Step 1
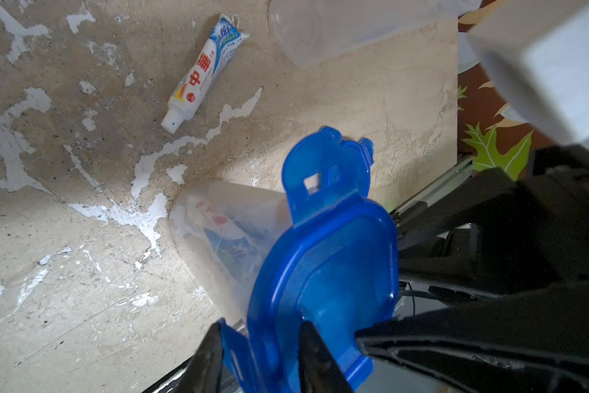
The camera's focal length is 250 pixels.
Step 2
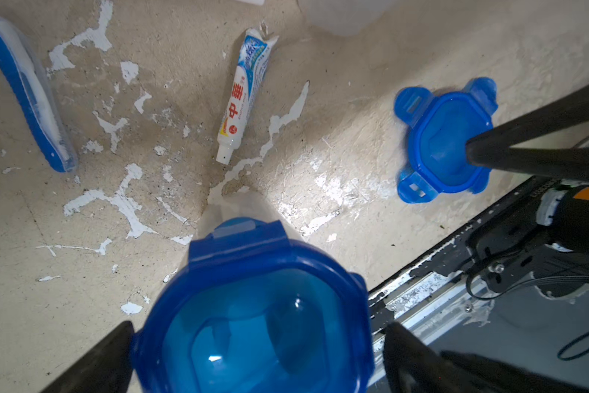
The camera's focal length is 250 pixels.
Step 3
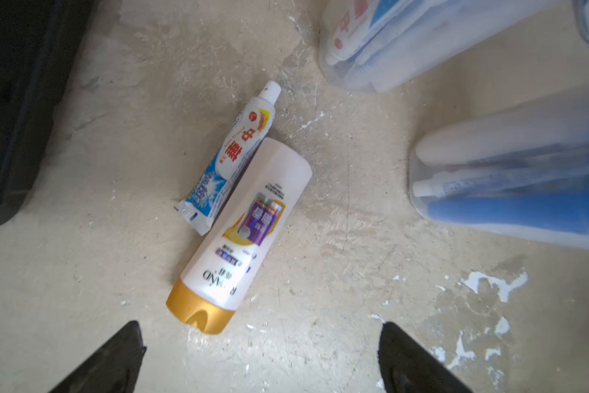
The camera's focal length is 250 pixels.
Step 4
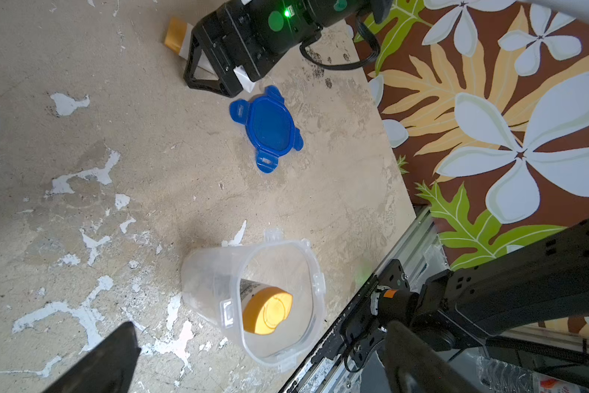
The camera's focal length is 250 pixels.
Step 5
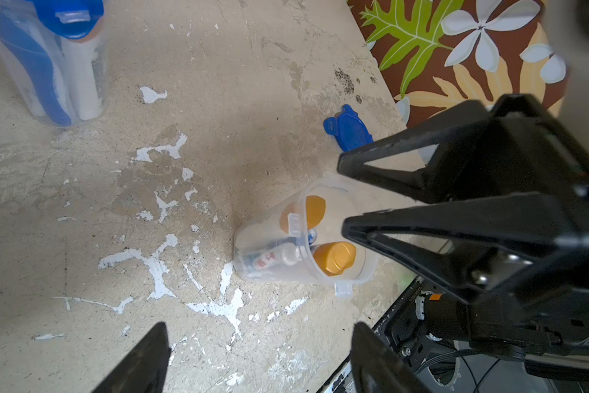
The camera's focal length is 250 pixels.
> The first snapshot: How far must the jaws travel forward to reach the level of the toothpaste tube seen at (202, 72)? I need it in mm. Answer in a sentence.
Only counting the approach direction, the toothpaste tube seen at (202, 72) is forward of the fingertip plane by 139 mm.
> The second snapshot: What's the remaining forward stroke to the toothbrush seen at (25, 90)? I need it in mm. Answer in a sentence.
The axial distance from the jaws to the toothbrush seen at (25, 90) is 126 mm.
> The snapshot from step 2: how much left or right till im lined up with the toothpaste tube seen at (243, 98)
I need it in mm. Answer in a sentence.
Lining my fingers up with the toothpaste tube seen at (243, 98) takes a sideways move of 14 mm to the left.
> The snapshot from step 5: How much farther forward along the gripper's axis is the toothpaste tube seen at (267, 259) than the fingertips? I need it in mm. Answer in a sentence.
Counting only the direction the gripper points, the toothpaste tube seen at (267, 259) is ahead of the jaw tips by 113 mm.
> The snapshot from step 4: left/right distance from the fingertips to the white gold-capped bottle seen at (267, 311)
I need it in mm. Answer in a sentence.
The left/right gap between the gripper fingers and the white gold-capped bottle seen at (267, 311) measures 5 mm to the right.
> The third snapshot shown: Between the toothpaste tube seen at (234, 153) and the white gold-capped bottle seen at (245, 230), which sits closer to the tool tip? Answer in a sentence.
The fingertips lie closer to one of the toothpaste tube seen at (234, 153) and the white gold-capped bottle seen at (245, 230): the white gold-capped bottle.
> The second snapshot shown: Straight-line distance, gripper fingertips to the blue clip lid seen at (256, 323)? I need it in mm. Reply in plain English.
Straight-line range from the fingertips to the blue clip lid seen at (256, 323): 15 mm.
